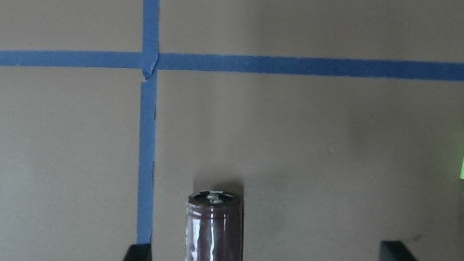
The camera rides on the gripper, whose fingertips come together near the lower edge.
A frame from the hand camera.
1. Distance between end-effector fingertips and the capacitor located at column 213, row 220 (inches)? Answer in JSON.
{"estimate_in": 2.7}
